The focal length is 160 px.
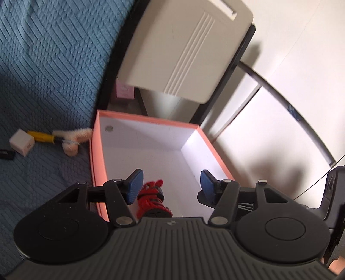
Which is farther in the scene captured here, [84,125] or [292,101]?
[292,101]

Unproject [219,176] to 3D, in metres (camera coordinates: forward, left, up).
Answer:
(0.419, -0.129, -0.108)

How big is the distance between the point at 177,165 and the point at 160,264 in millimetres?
467

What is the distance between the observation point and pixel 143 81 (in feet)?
1.178

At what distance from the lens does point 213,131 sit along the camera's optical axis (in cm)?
63.8

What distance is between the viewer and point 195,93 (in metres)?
0.454

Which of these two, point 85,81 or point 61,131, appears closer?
point 85,81

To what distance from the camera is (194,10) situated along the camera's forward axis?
27.9 centimetres

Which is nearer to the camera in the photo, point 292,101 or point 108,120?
point 108,120

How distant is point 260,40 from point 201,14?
1.144 ft

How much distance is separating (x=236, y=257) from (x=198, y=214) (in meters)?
0.402

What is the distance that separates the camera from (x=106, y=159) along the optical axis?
1.262ft

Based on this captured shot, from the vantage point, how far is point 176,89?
16.20 inches

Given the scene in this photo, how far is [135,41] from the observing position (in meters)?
0.282

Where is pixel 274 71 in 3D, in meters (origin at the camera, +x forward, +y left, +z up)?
(0.449, -0.355, 0.228)

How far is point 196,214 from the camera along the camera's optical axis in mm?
400

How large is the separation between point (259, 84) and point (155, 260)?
57.6 centimetres
